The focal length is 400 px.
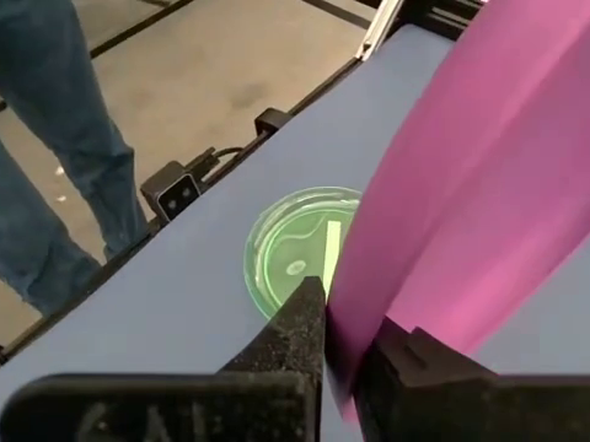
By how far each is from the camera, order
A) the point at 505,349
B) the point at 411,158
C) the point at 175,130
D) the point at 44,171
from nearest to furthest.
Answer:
the point at 411,158, the point at 505,349, the point at 44,171, the point at 175,130

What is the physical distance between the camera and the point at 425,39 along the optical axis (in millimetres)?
553

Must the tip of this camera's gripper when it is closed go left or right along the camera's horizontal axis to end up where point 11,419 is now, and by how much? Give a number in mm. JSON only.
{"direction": "left", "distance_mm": 35}

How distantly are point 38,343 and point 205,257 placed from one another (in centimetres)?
16.5

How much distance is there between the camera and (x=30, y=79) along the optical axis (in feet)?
2.04

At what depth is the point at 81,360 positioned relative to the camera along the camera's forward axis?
0.34 metres

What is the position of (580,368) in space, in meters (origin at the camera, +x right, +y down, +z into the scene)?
(0.226, 0.117, 0.317)

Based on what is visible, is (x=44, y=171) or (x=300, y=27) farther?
(x=300, y=27)

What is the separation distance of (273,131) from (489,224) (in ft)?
1.17

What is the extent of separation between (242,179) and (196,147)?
129.8 cm

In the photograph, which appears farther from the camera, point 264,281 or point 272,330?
point 264,281

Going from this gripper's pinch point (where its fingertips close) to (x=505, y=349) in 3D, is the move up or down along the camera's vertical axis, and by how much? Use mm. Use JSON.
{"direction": "down", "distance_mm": 86}

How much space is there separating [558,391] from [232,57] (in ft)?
7.10

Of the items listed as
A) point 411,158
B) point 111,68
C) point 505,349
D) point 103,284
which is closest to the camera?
point 411,158

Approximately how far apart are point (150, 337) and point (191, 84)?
176.5 cm

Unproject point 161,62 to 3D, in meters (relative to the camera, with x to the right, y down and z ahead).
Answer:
(-0.676, -0.806, 2.001)

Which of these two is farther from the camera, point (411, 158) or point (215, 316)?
point (215, 316)

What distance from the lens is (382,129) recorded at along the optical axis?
46.6 cm

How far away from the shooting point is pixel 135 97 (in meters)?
1.86

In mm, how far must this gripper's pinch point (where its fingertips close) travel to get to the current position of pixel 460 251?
76

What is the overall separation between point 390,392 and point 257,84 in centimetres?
193.8

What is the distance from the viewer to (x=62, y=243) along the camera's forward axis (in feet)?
2.36

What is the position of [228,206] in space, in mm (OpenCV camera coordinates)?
(-70, -15, 416)

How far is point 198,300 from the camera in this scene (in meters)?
0.36

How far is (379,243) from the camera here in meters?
0.07

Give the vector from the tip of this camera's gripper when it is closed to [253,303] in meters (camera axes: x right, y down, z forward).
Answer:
(-0.045, 0.055, 0.249)

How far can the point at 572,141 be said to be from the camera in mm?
150
